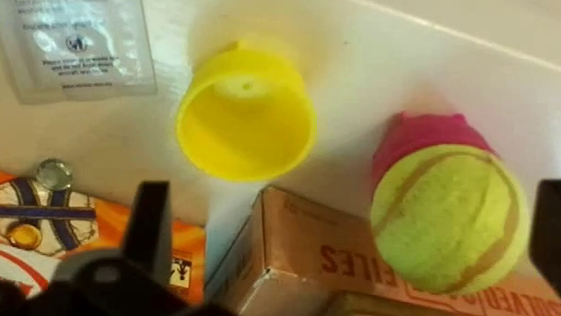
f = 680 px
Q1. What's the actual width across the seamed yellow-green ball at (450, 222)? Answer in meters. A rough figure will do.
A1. Roughly 0.06 meters.

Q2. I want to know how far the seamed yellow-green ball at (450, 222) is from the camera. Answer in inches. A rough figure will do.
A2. Roughly 10 inches.

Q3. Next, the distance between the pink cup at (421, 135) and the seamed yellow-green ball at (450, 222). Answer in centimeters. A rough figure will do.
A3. Roughly 4 centimeters.

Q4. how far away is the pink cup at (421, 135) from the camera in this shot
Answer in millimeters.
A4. Roughly 288 millimeters.

